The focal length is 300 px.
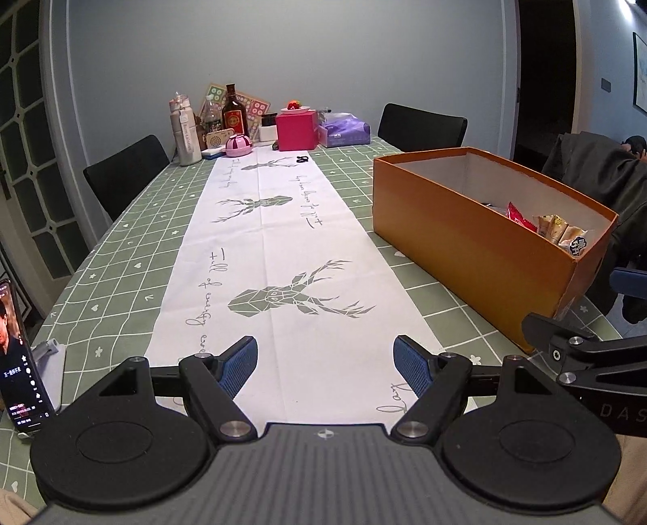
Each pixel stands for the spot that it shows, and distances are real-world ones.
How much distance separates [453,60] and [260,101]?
2.953 feet

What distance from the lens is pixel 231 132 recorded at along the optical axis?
1.029 meters

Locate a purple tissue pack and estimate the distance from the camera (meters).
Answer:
[344, 129], 0.882 meters

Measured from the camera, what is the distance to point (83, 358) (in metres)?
0.265

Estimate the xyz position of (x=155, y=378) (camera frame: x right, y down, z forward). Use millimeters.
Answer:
(-54, 35, 82)

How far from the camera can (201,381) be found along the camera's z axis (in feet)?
0.257

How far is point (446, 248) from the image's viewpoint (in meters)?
0.318

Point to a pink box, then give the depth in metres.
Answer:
(296,131), 0.866 metres

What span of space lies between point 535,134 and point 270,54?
2805mm

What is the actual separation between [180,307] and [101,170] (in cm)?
67.1

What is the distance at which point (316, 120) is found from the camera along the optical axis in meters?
0.904

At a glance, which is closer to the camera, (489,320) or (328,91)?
(489,320)

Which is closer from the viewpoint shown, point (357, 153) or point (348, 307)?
point (348, 307)

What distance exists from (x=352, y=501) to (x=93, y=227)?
5.440 feet

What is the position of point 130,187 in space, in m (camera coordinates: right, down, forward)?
(-0.598, -0.256, 0.768)

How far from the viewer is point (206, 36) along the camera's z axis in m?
0.846

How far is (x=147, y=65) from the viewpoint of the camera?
846mm

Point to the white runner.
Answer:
(283, 250)

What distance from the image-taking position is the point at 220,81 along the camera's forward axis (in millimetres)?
969

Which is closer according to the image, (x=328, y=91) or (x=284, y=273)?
(x=284, y=273)

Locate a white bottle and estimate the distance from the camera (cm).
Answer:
[186, 129], 82.9 cm

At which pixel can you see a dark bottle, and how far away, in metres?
(235,111), 1.021 metres

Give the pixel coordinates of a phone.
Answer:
[22, 355]
